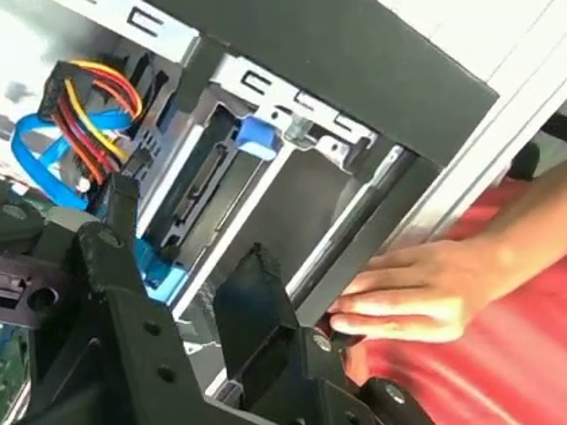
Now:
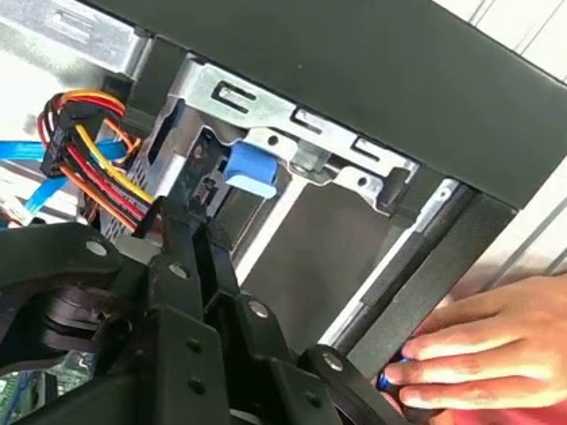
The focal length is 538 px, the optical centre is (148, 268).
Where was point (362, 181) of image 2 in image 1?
[334, 147]
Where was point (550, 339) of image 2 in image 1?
[445, 277]
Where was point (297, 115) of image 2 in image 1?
[298, 97]
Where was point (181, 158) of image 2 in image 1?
[199, 127]
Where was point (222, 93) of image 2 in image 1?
[247, 79]
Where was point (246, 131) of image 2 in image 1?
[257, 108]
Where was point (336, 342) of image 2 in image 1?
[309, 273]
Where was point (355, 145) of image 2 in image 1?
[336, 119]
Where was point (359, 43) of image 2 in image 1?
[347, 45]
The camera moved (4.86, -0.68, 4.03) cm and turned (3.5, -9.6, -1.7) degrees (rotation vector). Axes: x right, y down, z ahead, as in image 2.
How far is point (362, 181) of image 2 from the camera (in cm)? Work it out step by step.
Match in image 1: (334, 147)
Lens distortion: small
Without the rotation = (334, 147) rotated by (-3.5, 9.6, 1.7) degrees = (443, 181)
Disparity in x = 443 - 362 = 81 px
Pixels from centre = 443 - 148 = 295 px
Depth = (focal length × move right - pixels from centre × move ahead) / disparity = (538 × 4.86 - 295 × 4.03) / 81 = (2614.68 - 1188.85) / 81 = 1425.83 / 81 = 17.6 cm
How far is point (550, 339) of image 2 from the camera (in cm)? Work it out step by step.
Match in image 1: (445, 277)
Lens distortion: too large to triangulate
Depth by eye ≈ 37.7 cm
